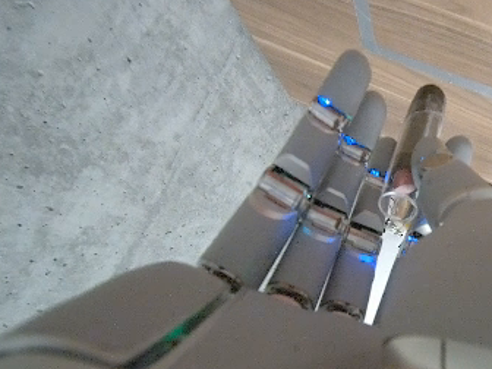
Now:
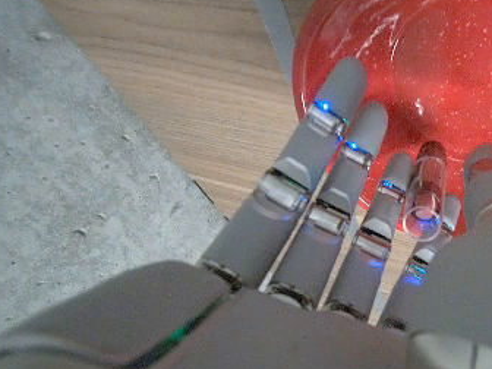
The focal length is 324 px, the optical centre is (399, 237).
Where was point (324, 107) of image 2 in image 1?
moved
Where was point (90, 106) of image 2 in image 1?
out of view
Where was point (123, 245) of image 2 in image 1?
out of view
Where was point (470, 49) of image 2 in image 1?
out of view
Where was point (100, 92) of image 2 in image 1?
out of view
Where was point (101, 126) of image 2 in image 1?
out of view
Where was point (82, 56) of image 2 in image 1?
out of view
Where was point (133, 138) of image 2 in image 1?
out of view
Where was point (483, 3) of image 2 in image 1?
out of view
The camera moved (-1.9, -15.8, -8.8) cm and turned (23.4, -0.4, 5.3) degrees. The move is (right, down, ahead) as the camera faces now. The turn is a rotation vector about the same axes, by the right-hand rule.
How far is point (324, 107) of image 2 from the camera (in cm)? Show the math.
Match in image 1: it moved, so can't triangulate
Depth ≈ 12.0 cm
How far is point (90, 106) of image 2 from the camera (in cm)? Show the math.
Match in image 1: out of view, so can't triangulate
Depth ≈ 30.3 cm
